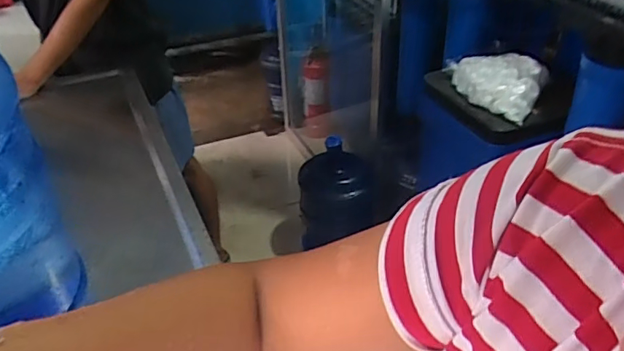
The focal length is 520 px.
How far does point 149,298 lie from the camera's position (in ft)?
1.051

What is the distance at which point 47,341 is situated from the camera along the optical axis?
275mm

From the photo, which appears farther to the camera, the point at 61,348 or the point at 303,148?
the point at 303,148

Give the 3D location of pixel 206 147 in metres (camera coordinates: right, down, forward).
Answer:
(-0.489, -0.130, 2.413)

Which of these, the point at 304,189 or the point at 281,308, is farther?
the point at 304,189

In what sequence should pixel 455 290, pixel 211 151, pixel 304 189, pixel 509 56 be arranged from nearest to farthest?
pixel 455 290 < pixel 509 56 < pixel 304 189 < pixel 211 151

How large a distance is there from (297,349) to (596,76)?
1.024 metres

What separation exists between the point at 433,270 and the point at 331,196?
141.6cm

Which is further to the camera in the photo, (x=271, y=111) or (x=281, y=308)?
(x=271, y=111)

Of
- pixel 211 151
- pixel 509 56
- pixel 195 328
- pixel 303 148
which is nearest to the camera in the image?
pixel 195 328

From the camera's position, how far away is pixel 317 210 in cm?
168.2

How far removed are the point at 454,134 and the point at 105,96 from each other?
46.00 inches

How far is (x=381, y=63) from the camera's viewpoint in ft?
5.707

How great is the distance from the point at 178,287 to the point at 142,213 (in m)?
0.462

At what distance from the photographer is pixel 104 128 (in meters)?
1.186

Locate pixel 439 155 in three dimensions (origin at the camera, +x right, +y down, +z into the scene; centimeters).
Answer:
(45.0, -7.1, 182.7)

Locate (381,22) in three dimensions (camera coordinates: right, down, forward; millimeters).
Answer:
(214, -472, 1599)

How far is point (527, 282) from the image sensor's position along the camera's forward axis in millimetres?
241

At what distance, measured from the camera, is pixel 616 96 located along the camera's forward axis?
1118 mm

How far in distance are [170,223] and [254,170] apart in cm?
161.3

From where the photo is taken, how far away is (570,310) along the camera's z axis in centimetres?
23.0

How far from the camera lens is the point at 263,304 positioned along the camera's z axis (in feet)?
1.167

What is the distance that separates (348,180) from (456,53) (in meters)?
0.540
